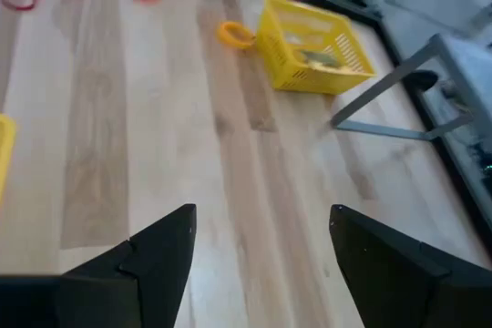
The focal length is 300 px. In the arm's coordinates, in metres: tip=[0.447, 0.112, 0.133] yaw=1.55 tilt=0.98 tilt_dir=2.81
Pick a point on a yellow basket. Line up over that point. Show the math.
Yellow basket: at (299, 27)
Where the gripper would land: (169, 282)
Offset right in the image ≈ 0.135 m
Offset up in the image ≈ 0.344 m
Image right, in the arm's axes = (cos(yaw), sin(yaw)) = (cos(1.55), sin(1.55)) = (0.021, 1.000)
Image up, in the arm's axes = (-sin(yaw), cos(yaw)) = (-1.000, 0.021)
Move = offset right · image right + offset up · image up = 0.135 · (0.021, 1.000) + 0.344 · (-1.000, 0.021) = (-0.341, 0.142) m
New position = tip + move = (0.447, 0.112) + (-0.341, 0.142) = (0.106, 0.254) m
Distance to move = √((-0.341)² + 0.142²) = 0.369 m
Lined up before moving (within 0.02 m)? 0.369 ≥ 0.02, so no
